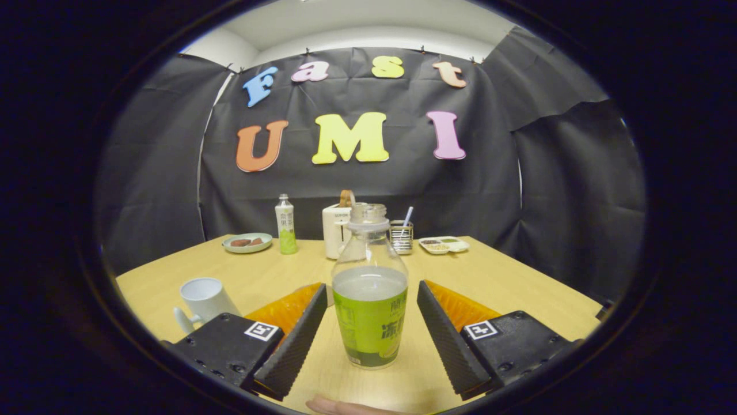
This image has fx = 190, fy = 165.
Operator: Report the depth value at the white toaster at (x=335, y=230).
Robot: Close to 48.9cm.
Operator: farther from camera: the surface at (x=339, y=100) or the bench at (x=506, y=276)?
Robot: Farther: the surface at (x=339, y=100)
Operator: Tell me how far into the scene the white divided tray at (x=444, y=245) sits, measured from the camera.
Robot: The camera is 55.8cm from the white divided tray at (x=444, y=245).
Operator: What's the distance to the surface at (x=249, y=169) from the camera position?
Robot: Maybe 74.4cm.
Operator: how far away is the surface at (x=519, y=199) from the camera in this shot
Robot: It's roughly 73.9cm from the lens.
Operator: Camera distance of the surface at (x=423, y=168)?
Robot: It's 75.6cm away.
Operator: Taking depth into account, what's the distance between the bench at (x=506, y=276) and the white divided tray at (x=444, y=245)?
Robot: It comes to 26.2cm.
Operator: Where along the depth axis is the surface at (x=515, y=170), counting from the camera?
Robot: Maybe 73.0cm.
